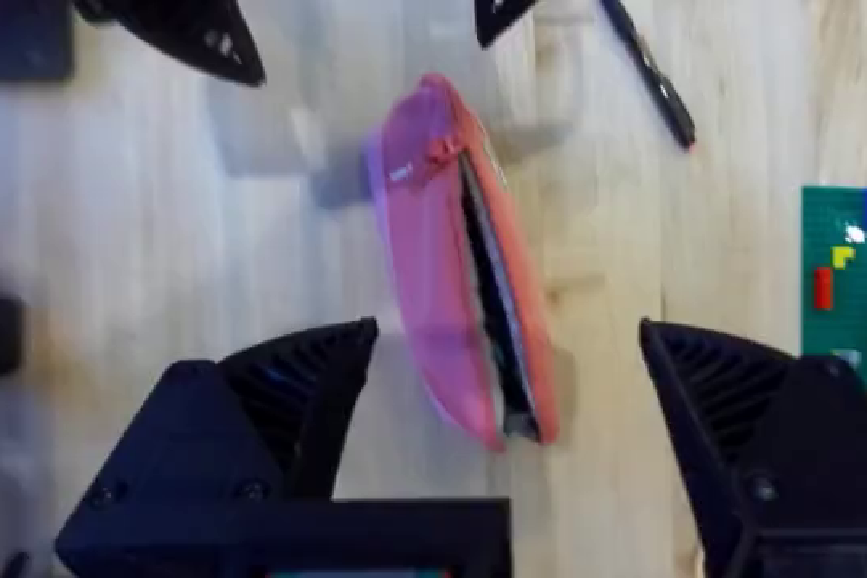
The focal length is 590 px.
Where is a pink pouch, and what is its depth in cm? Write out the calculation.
Location: (469, 296)
Opposite edges: (416, 91), (504, 432)
Size in pixels = √((504 − 416)² + (432 − 91)²) = 352 px
Physical size ≈ 20.3 cm
Depth = focal length × physical size ÷ size in pixels = 590 × 20.3 ÷ 352 = 34.0 cm
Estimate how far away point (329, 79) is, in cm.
38.3
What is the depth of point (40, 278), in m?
0.345
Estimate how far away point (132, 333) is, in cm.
35.5
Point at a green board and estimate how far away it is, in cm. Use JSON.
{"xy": [840, 329], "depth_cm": 46.0}
